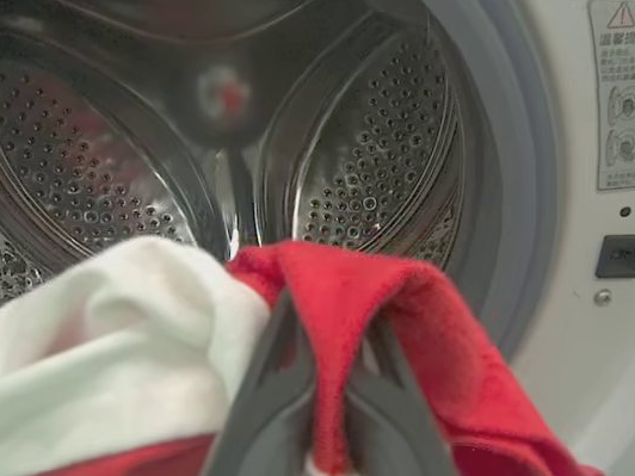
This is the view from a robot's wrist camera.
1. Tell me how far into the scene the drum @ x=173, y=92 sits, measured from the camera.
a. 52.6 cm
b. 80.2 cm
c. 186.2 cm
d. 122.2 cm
a.
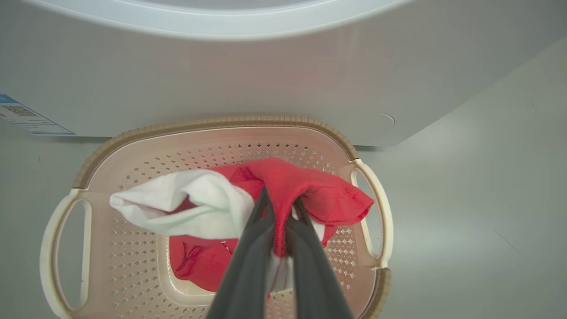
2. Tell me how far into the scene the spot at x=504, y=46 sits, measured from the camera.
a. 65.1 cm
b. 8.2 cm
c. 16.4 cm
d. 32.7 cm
c.
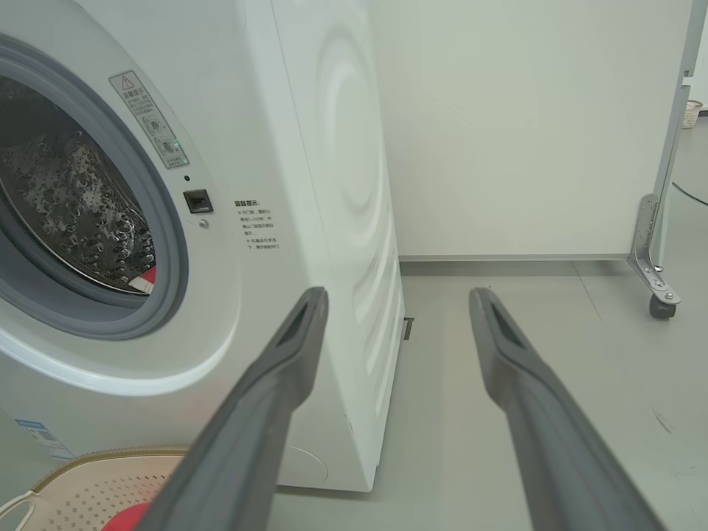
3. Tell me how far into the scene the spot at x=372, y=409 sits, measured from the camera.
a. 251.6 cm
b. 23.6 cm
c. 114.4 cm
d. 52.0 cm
d.
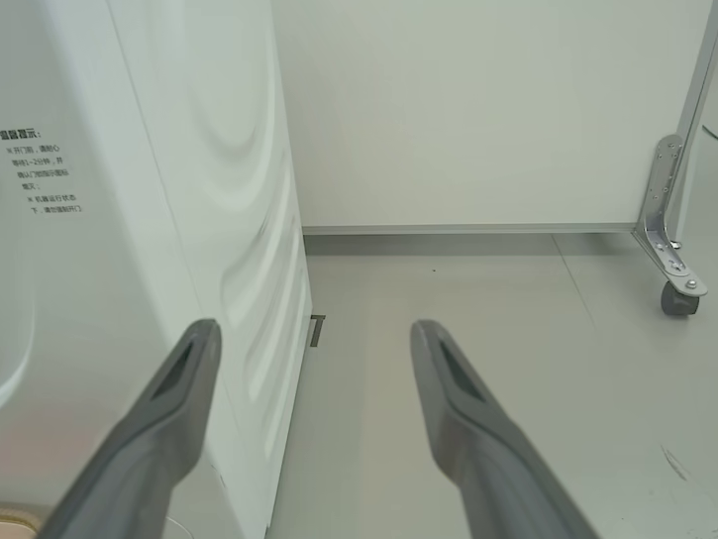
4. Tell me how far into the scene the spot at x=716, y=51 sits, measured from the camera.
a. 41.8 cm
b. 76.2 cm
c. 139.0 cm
b.
